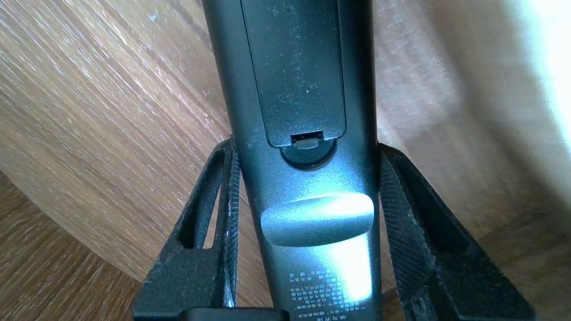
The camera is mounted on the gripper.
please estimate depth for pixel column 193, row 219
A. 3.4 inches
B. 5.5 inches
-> A
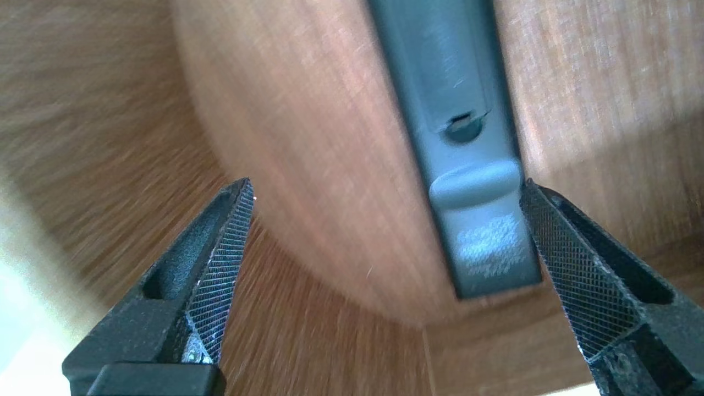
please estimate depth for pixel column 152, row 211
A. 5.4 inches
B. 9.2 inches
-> A
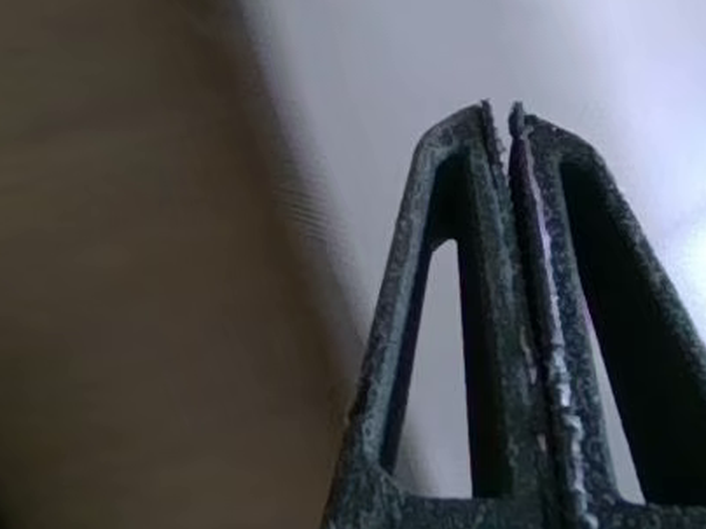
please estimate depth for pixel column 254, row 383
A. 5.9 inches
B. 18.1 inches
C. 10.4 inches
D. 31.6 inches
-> D
